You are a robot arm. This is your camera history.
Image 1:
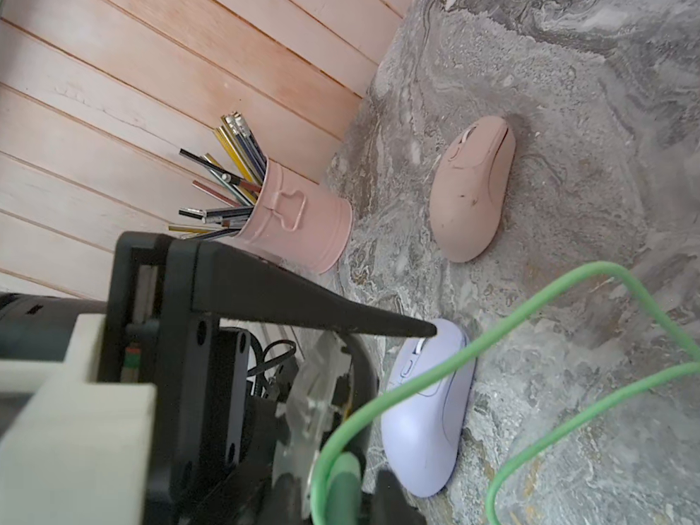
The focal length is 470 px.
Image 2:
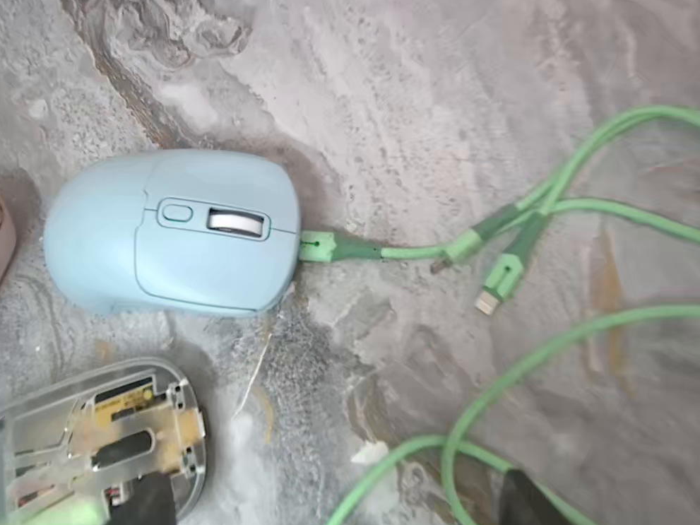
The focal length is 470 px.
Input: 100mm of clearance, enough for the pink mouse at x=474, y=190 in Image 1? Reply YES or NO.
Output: YES.
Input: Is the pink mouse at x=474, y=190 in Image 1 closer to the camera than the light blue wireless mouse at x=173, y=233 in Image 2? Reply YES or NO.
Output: NO.
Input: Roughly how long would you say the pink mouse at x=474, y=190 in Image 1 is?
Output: 108mm.
